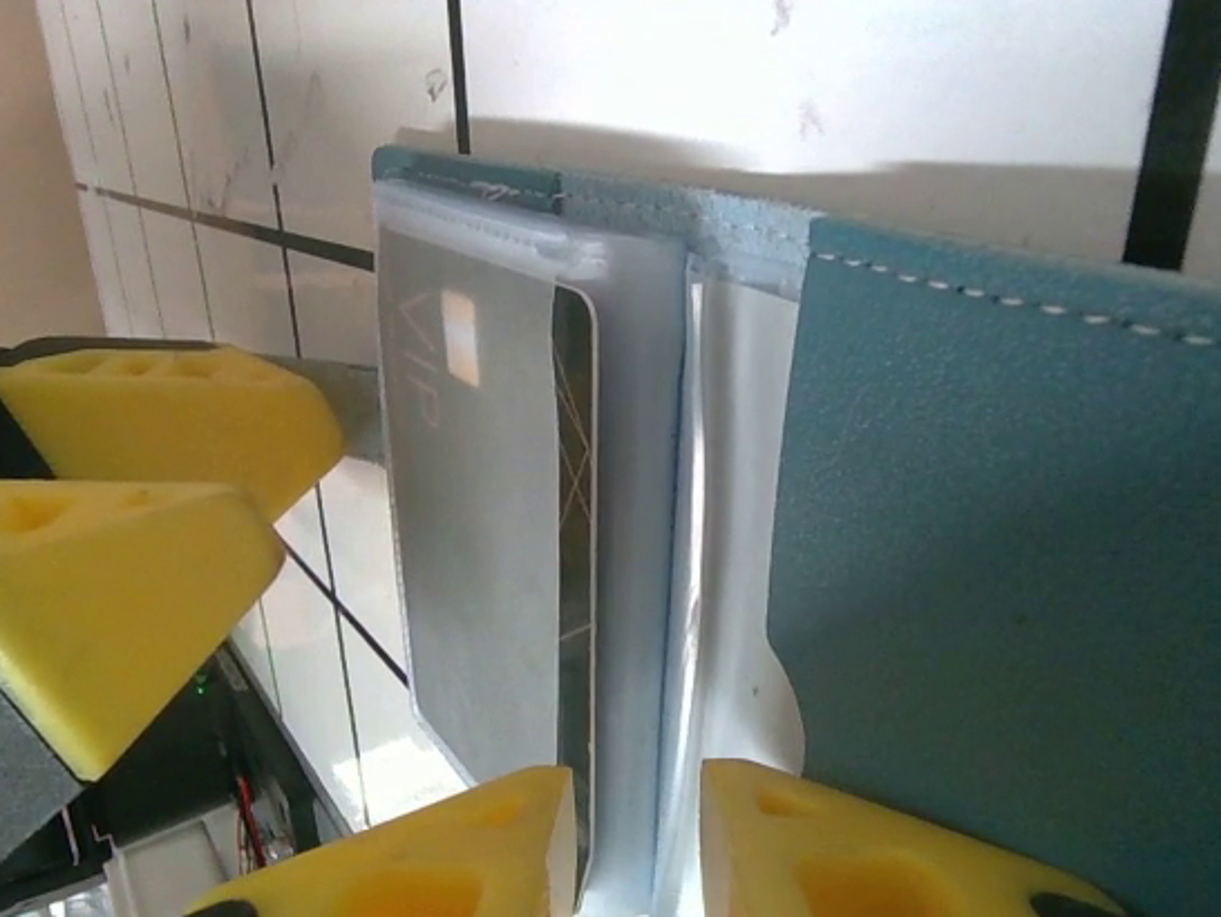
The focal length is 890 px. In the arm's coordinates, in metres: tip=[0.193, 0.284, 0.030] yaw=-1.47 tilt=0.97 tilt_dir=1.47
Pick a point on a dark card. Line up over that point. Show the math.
Dark card: at (573, 540)
Going straight down, the gripper lands at: (720, 767)
Gap right in the image ≈ -0.013 m
Gap up in the image ≈ 0.025 m
Image right, in the arm's axes = (cos(yaw), sin(yaw)) = (cos(-1.47), sin(-1.47)) = (0.101, -0.995)
Image up, in the arm's axes = (-sin(yaw), cos(yaw)) = (0.995, 0.101)
Move = gap right × image right + gap up × image up = -0.013 × (0.101, -0.995) + 0.025 × (0.995, 0.101) = (0.024, 0.015) m
Target = tip + move = (0.193, 0.284) + (0.024, 0.015) = (0.217, 0.299) m
Distance to move = √(0.024² + 0.015²) = 0.028 m
Lined up before moving (within 0.02 m)? 0.028 ≥ 0.02, so no
